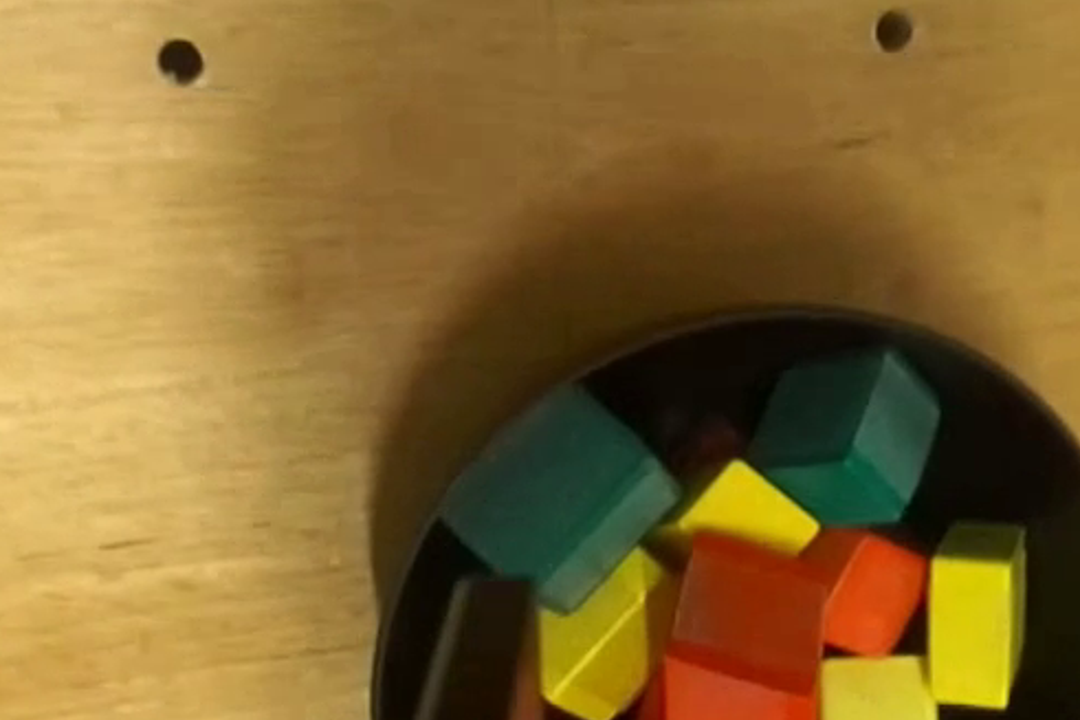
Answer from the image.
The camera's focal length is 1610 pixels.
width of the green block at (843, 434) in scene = 3.9 centimetres
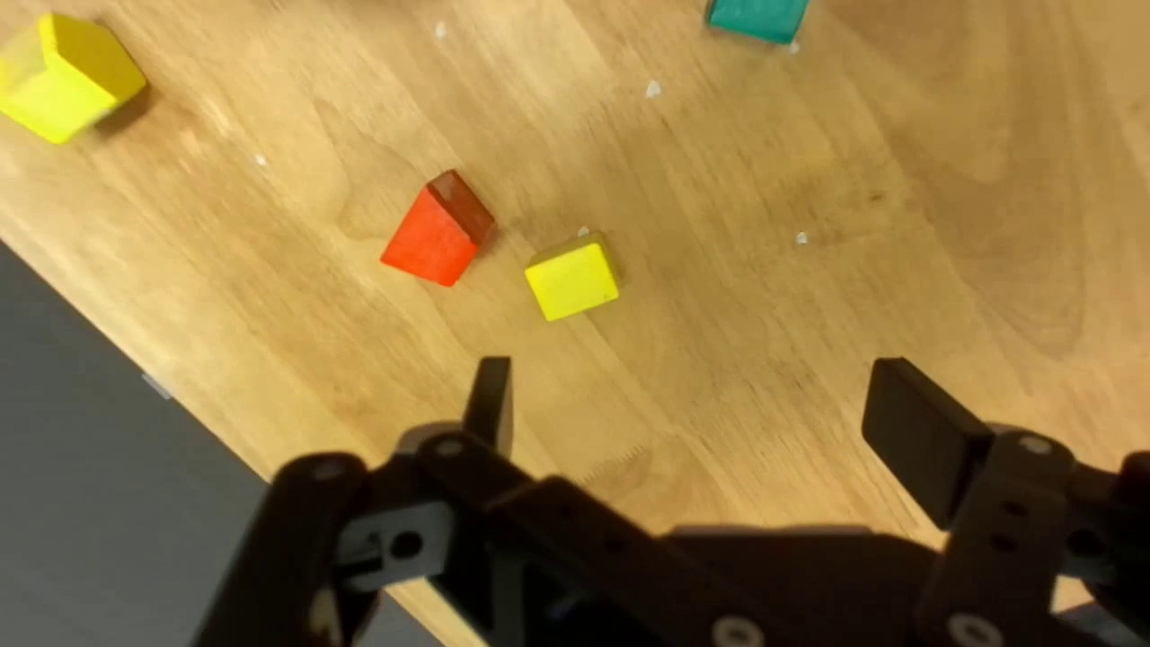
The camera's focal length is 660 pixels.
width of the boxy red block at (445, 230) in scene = 3.2 centimetres
